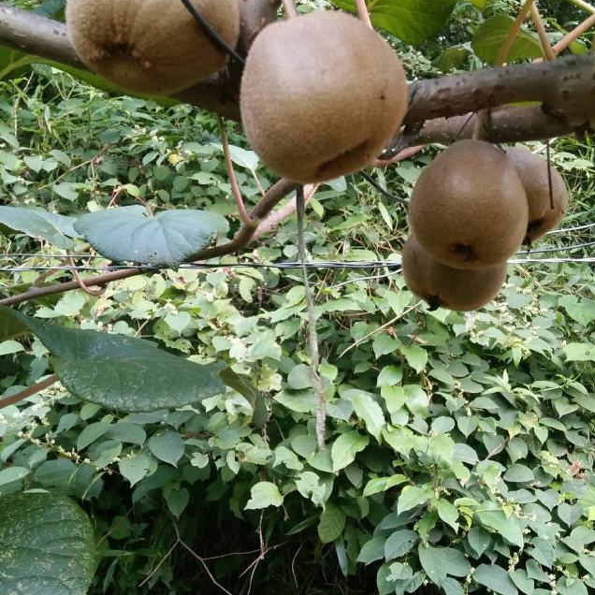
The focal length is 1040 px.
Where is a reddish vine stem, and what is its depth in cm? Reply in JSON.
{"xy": [233, 174], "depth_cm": 47.7}
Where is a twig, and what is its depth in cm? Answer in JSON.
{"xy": [311, 327], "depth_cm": 37.8}
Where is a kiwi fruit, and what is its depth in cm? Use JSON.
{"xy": [151, 15], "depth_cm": 33.2}
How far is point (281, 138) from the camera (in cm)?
33.7
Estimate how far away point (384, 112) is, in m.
0.345
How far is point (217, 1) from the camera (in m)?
0.331
